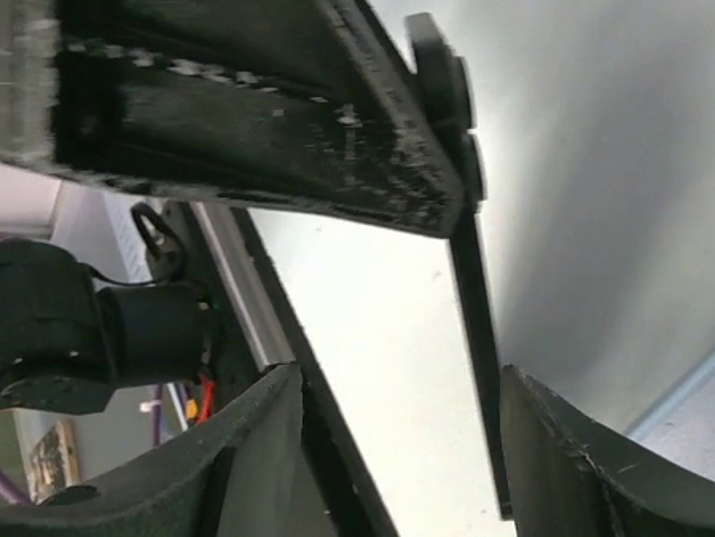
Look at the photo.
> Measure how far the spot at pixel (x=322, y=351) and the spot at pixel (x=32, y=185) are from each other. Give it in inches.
18.6
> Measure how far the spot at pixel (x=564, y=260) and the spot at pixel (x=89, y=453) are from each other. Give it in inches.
22.2
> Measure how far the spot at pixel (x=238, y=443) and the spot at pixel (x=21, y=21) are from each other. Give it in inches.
3.0
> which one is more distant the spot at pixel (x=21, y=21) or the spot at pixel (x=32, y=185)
spot at pixel (x=32, y=185)
